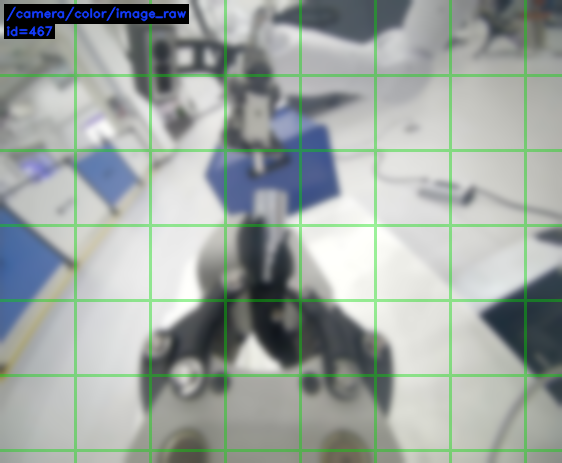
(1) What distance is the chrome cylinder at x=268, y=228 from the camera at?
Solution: I'd say 0.11 m.
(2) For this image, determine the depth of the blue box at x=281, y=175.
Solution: I'd say 0.69 m.
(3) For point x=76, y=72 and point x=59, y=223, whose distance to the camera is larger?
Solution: point x=76, y=72
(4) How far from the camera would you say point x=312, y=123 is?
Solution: Maybe 0.68 m.
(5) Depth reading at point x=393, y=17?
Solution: 2.62 m from the camera.
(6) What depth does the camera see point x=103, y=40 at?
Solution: It's roughly 3.94 m from the lens.
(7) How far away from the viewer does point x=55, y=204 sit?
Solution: 2.81 m from the camera.
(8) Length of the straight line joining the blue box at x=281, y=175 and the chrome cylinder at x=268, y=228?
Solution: About 0.61 m.
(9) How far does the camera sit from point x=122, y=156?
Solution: Somewhere near 4.70 m.
